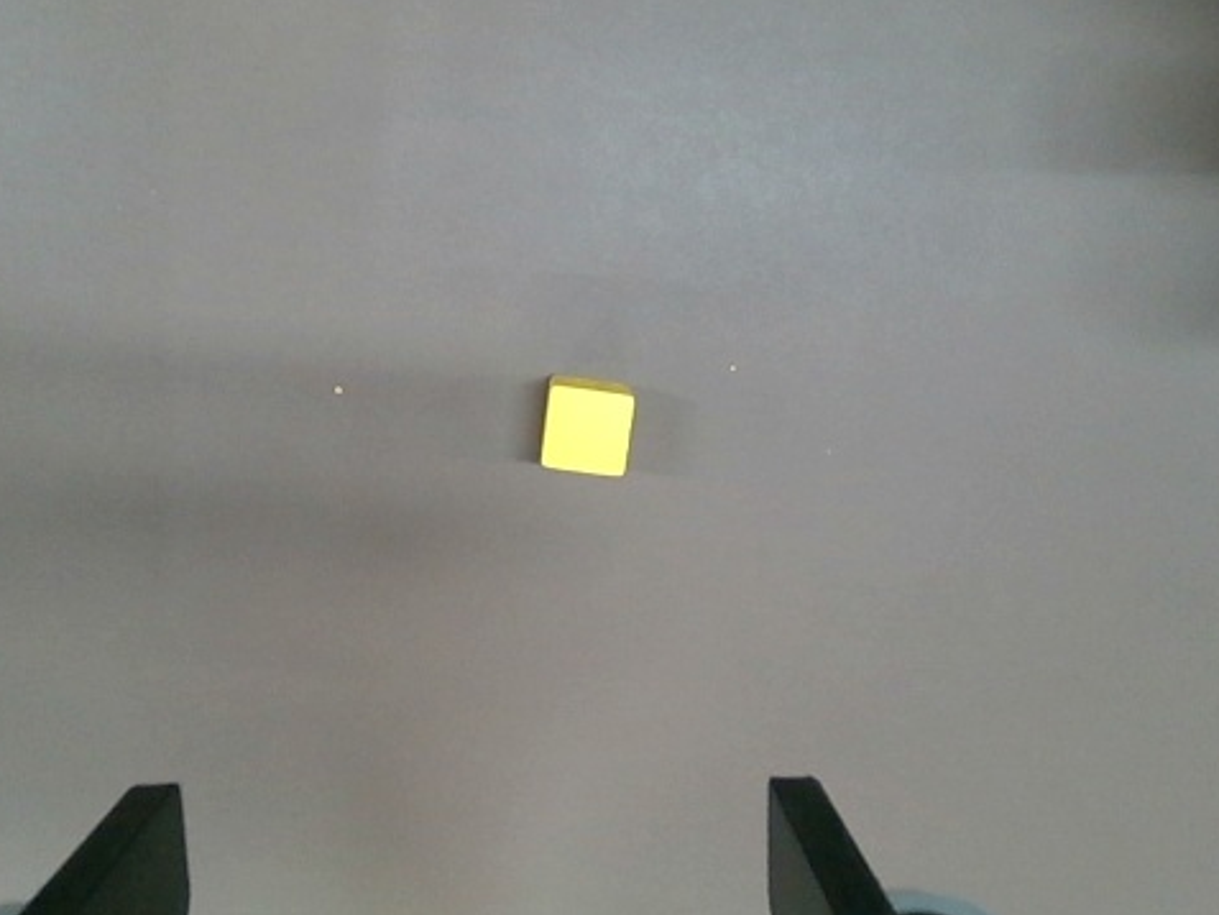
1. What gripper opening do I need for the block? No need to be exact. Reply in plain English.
2 in or so.
